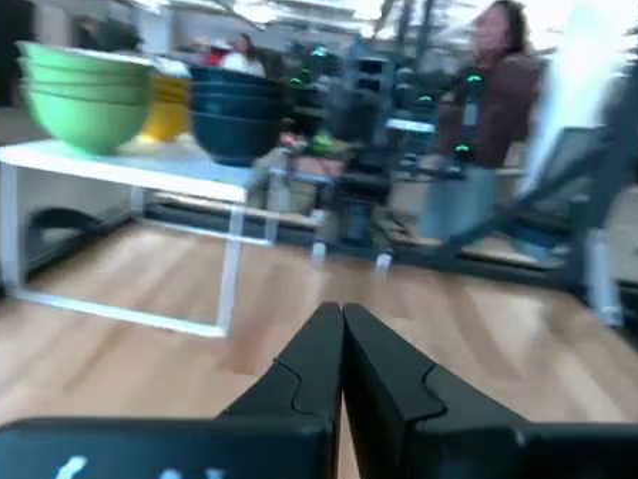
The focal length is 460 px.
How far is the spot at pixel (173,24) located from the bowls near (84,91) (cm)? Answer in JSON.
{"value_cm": 409.9}
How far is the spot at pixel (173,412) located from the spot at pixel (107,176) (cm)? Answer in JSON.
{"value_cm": 22.3}
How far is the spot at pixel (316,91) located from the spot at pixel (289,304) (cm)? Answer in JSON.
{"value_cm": 26.7}
